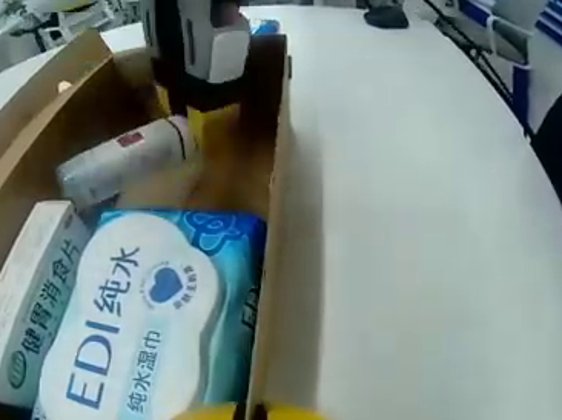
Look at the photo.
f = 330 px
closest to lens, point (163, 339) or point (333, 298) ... point (163, 339)
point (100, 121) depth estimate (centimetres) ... 22.4
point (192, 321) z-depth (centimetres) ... 11.7
